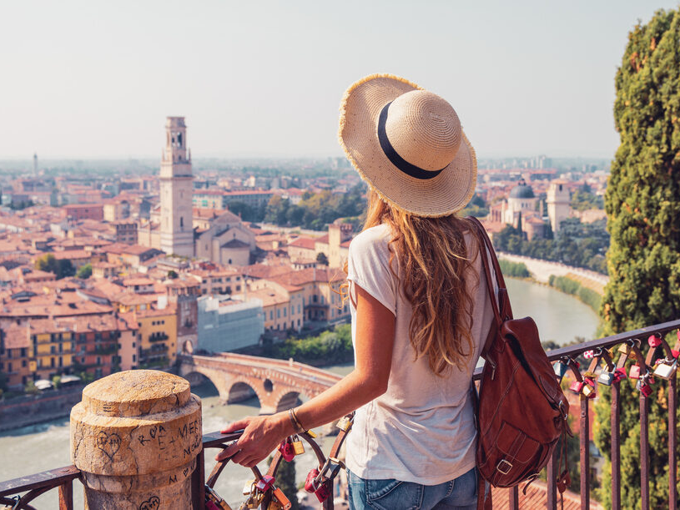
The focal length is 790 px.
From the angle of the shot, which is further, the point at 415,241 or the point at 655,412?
the point at 655,412

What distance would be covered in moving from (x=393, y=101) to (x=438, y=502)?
0.39 meters

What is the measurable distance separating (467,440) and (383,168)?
27cm

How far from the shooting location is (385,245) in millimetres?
703

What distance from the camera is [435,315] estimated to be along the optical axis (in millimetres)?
702

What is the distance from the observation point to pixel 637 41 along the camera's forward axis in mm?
3746

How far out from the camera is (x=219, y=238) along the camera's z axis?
1118 inches

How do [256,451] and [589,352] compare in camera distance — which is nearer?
[256,451]

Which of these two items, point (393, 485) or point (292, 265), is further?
point (292, 265)

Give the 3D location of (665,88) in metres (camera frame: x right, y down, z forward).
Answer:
(1.45, -0.75, 3.52)

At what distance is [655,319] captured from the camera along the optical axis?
343 centimetres

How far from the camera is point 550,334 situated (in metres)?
18.0

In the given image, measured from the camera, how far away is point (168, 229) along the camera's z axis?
1117 inches

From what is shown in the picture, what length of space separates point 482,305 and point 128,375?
335 millimetres

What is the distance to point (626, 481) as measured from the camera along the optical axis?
3.30 m

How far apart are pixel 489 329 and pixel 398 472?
166mm

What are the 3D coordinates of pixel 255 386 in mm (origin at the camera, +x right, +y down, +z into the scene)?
(-1541, 2412, 14541)

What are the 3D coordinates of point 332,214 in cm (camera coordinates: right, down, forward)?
(-41, -222, 4389)

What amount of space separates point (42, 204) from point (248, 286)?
3735 centimetres

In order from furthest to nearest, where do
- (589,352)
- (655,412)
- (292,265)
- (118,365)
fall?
(292,265) → (118,365) → (655,412) → (589,352)

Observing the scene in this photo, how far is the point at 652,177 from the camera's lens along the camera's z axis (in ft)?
11.5

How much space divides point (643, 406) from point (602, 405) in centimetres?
238

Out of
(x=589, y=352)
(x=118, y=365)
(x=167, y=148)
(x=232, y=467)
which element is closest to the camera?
(x=589, y=352)
